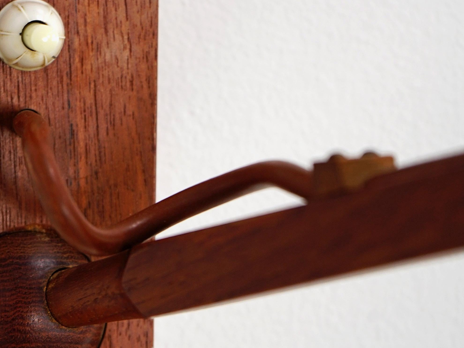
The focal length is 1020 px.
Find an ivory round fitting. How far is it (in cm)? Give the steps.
Location: (28, 34)
Edge pixels: (11, 66), (45, 2)
Apparent size = sqrt((45 - 11)^2 + (66 - 2)^2) = 72 px
Physical size ≈ 1.8 cm
Distance from the camera = focal length * physical size / apparent size = 1020 * 1.8 / 72 = 25.5 cm
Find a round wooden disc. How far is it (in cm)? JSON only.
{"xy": [15, 315], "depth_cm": 25.6}
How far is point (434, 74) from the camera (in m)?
0.329
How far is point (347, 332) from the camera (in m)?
0.323
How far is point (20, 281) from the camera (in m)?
0.257
